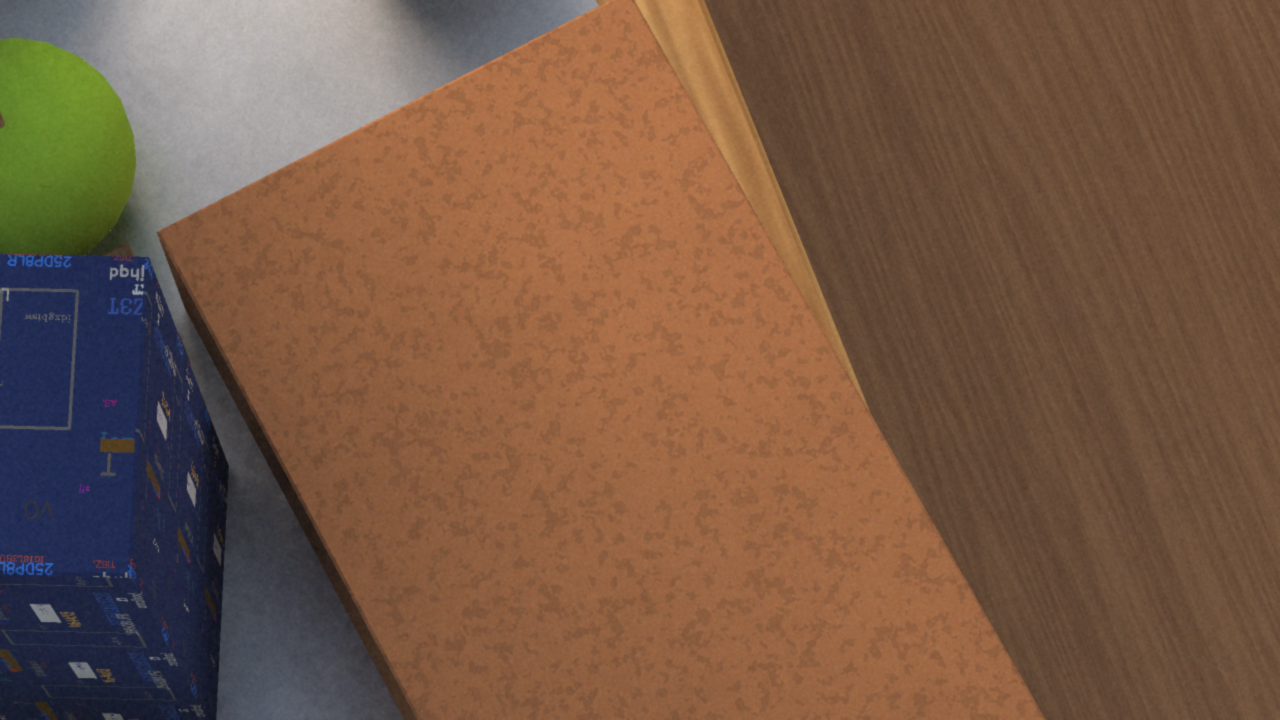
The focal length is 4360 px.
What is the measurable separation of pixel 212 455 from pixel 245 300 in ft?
0.15

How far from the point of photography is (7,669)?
107.2 cm

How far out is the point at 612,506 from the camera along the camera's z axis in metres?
1.10

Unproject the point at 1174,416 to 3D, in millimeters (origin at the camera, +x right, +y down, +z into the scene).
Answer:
(256, 27, 2085)

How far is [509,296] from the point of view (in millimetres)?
1111

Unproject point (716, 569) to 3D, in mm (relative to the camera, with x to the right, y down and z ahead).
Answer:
(19, 52, 1093)

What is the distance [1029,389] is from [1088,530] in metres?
0.07

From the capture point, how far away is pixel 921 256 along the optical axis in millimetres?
2105

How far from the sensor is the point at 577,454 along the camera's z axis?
1.10 metres

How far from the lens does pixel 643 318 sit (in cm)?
110.9

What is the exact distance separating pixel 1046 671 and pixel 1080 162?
25.2 centimetres

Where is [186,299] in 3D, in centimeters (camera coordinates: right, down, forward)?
(-11.9, -1.6, 114.6)

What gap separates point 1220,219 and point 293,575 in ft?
3.35

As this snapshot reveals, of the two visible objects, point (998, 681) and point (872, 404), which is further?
point (872, 404)

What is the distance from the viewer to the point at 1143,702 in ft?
6.72

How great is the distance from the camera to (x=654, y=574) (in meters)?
1.09

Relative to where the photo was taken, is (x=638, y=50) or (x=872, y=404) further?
(x=872, y=404)

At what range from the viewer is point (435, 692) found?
1.08 meters

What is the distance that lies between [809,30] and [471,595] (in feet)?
3.52

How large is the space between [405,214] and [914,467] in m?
0.98
